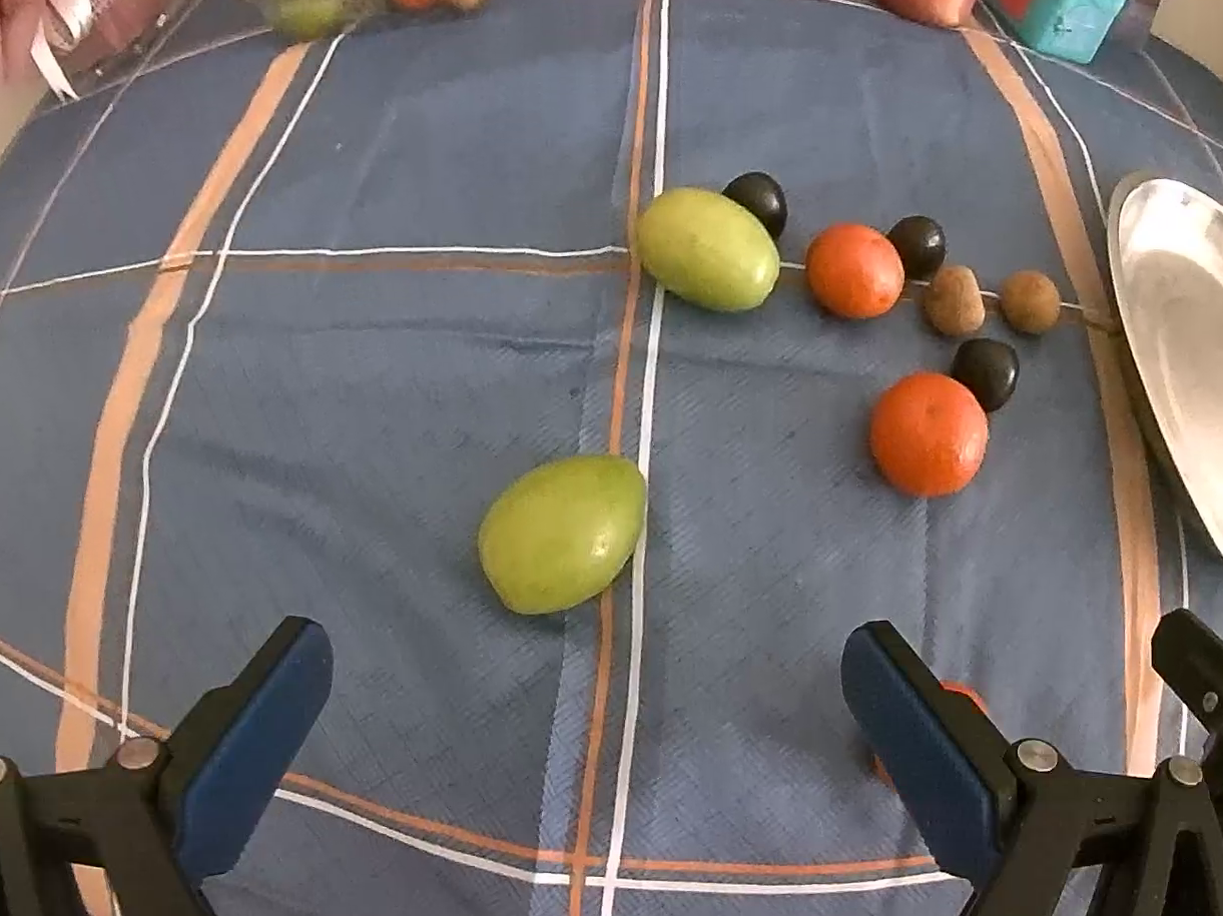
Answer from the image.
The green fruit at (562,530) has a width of 0.05 meters.
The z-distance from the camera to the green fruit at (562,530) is 0.16 meters.
